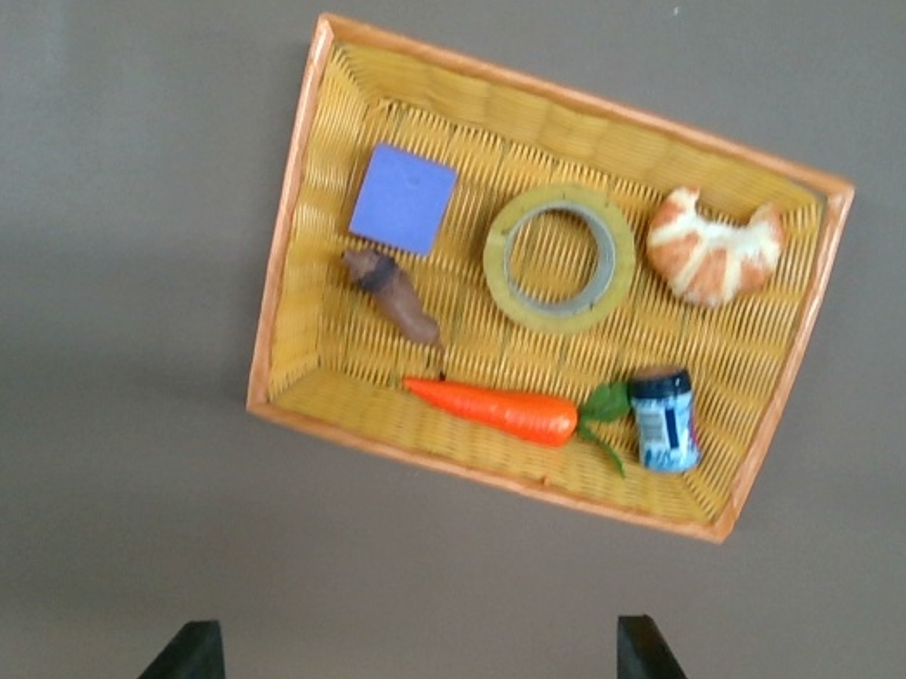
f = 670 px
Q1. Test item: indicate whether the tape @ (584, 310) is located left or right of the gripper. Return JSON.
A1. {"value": "right"}

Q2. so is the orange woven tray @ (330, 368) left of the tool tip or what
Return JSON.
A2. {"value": true}

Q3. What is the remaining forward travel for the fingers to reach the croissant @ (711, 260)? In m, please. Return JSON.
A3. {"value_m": 0.342}

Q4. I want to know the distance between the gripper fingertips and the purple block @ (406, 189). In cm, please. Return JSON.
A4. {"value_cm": 35.8}

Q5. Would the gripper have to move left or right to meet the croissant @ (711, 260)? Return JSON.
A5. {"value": "right"}

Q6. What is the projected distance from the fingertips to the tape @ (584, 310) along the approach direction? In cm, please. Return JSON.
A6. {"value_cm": 34.6}

